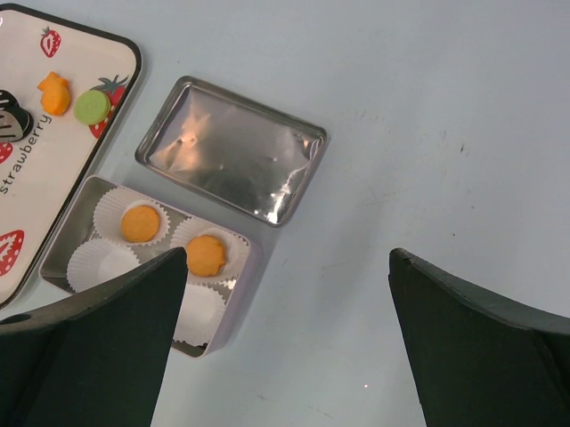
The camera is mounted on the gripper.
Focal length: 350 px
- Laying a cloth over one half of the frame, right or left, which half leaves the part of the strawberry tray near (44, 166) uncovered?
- Right.
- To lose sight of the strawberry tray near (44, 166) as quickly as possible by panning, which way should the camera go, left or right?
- Right.
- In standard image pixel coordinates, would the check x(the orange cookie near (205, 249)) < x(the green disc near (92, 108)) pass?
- No.
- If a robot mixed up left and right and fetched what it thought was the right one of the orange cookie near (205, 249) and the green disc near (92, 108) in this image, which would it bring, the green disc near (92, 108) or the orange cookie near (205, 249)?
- The green disc.
